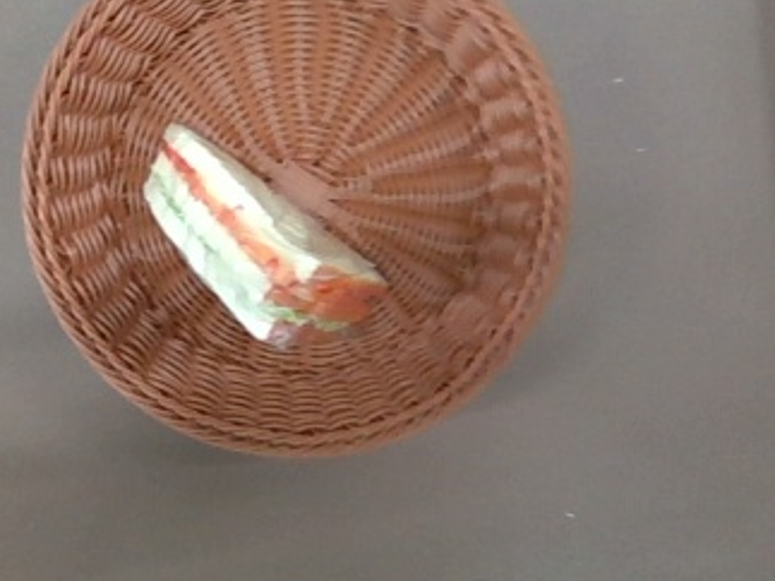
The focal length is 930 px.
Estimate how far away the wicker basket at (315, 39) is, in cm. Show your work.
Real size ~ 28.9 cm
Edge pixels: (25, 182), (567, 182)
Apparent size = 567 - 25 = 542 px
Depth = focal length * real size / apparent size = 930 * 28.9 / 542 = 49.6 cm
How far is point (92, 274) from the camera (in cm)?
52.8
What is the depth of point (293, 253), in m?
0.44
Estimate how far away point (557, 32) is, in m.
0.53
